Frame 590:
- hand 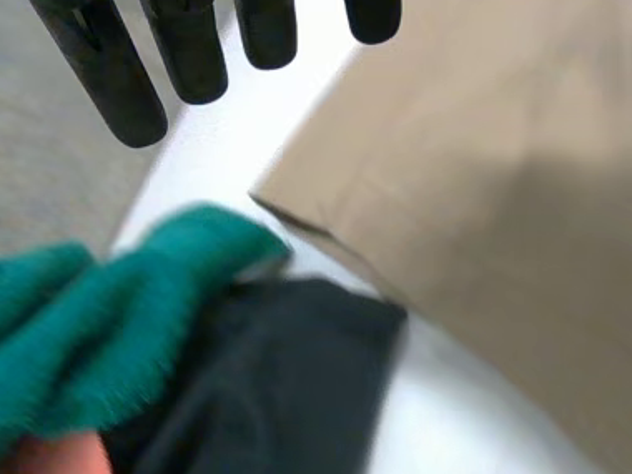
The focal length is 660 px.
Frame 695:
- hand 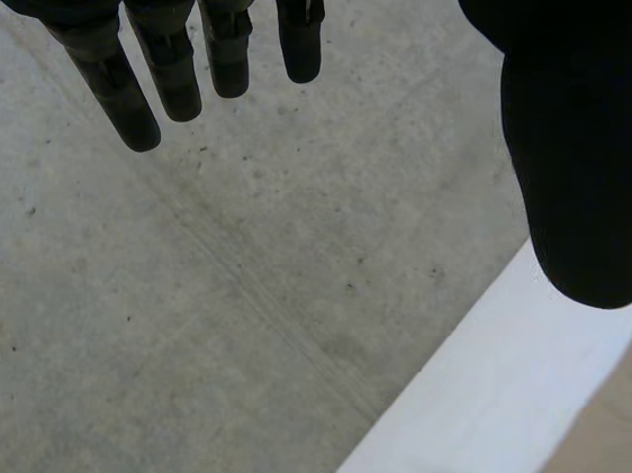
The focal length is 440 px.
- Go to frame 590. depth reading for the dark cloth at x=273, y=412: 24.1 cm
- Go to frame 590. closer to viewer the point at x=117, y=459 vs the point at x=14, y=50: the point at x=117, y=459
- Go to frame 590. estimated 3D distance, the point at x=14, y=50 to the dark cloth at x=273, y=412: 50.6 cm
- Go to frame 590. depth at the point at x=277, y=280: 32.8 cm
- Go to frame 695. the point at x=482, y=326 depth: 57.4 cm
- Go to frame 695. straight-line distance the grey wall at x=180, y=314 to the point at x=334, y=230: 23.5 cm
